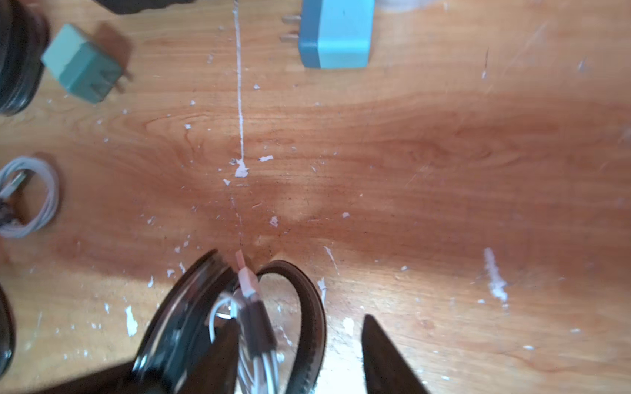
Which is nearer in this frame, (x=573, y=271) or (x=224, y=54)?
(x=573, y=271)

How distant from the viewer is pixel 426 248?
16.0 centimetres

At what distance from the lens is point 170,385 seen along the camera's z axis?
0.310 ft

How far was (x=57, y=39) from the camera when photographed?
0.611 ft

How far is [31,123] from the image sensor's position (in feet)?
0.71

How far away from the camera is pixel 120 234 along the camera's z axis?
0.19 meters

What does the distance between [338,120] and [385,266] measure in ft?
0.32

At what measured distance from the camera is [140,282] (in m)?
0.19

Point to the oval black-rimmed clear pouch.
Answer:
[314,302]

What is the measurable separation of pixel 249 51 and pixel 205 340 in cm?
18.2

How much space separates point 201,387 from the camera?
63 millimetres

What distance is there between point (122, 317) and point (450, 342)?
234 millimetres

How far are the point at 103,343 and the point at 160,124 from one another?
169 mm

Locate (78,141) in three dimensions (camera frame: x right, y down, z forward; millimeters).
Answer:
(-211, -46, 207)

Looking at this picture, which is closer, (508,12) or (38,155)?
(508,12)

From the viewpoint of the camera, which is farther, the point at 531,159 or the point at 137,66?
the point at 137,66

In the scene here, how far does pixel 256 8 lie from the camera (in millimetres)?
189

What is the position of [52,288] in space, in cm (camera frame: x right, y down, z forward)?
(-22.5, 7.3, 20.1)
